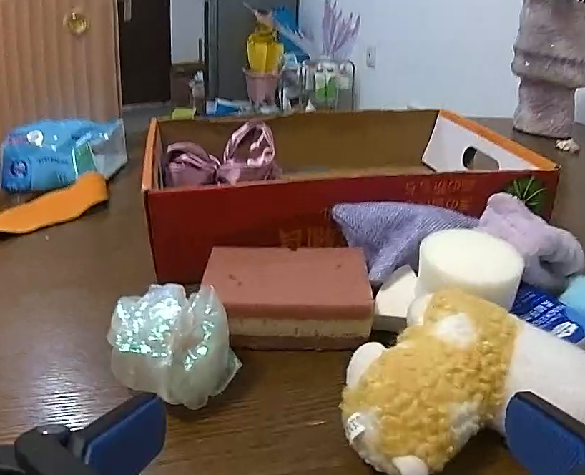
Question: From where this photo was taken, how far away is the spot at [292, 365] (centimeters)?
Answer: Approx. 29.2 cm

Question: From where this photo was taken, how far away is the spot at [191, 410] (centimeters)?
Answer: Approx. 25.7 cm

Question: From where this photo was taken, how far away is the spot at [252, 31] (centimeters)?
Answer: Approx. 308.5 cm

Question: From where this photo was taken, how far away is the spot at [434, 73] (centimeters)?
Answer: Approx. 162.4 cm

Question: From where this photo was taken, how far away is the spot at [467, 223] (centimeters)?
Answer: Approx. 35.0 cm

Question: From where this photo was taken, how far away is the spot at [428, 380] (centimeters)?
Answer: Approx. 20.5 cm

